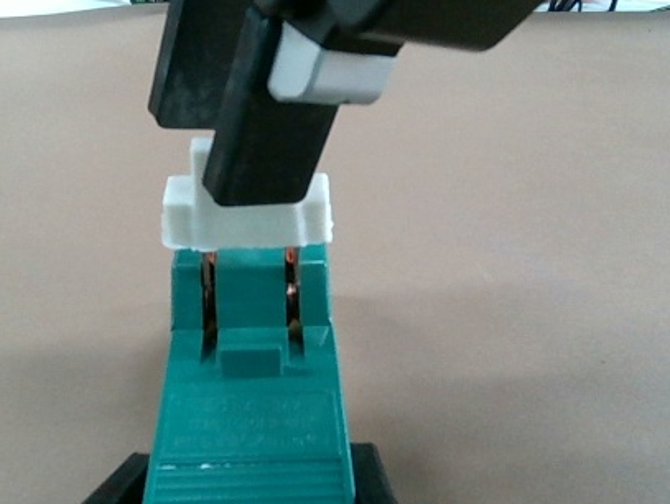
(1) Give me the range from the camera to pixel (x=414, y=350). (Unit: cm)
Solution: 20.3
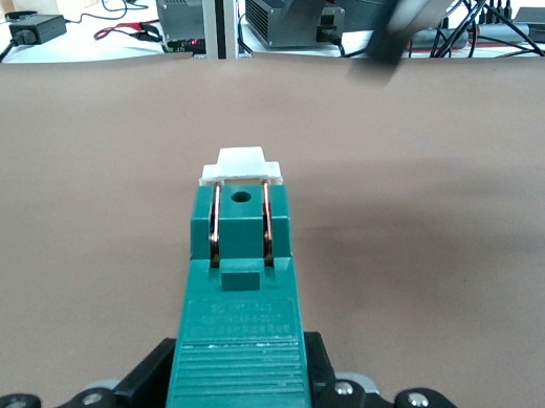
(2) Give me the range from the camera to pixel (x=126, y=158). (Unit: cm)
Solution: 30.0
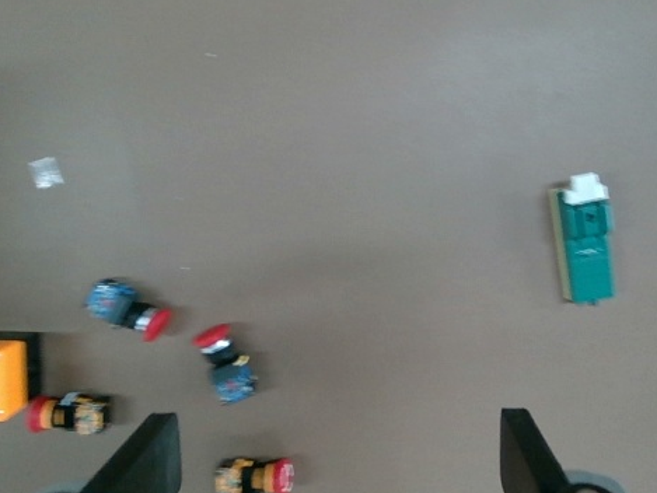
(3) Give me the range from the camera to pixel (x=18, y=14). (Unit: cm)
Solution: 57.1
